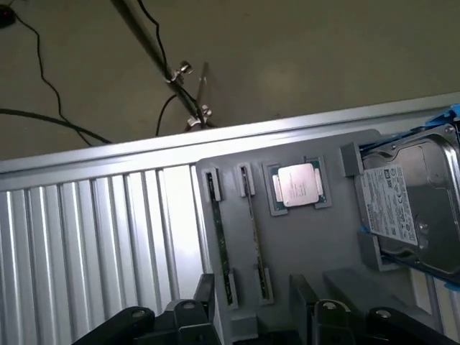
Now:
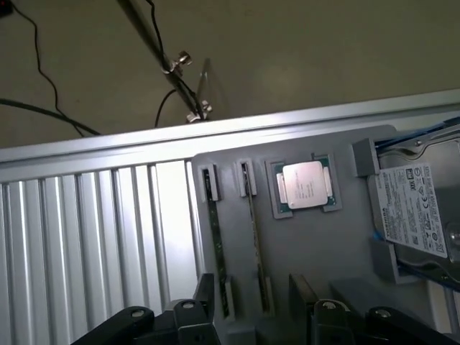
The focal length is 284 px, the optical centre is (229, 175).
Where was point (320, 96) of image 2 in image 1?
[316, 97]
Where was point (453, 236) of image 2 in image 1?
[421, 226]
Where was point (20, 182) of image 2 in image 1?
[40, 187]
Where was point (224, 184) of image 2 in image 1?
[226, 185]
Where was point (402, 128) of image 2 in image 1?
[386, 131]
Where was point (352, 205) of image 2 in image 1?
[341, 202]
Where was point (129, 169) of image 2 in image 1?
[139, 174]
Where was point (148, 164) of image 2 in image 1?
[156, 169]
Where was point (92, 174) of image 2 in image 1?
[105, 179]
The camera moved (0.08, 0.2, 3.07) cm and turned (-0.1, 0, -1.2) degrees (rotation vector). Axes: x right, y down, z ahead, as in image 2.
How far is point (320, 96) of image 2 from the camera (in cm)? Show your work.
Same point in image 1: (316, 97)
Lens distortion: small
Corrected for the turn = (316, 97) rotated by (0.1, 0, 1.2) degrees = (318, 98)
Shift in x = 318 - 320 = -2 px, too small to triangulate
Depth by eye ~ 115.3 cm
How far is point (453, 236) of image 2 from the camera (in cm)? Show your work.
Same point in image 1: (421, 226)
Lens distortion: small
Corrected for the turn = (421, 226) rotated by (0.1, 0, 1.2) degrees = (420, 229)
Shift in x = 420 - 453 = -33 px
Pixels from centre = 420 - 229 = 191 px
Depth = (focal length * move right - pixels from centre * move ahead) / shift = (284 * 0.08 - 191 * 3.07) / (-33) = (22.72 - 586.37) / (-33) = -563.65 / (-33) = 17.1 cm
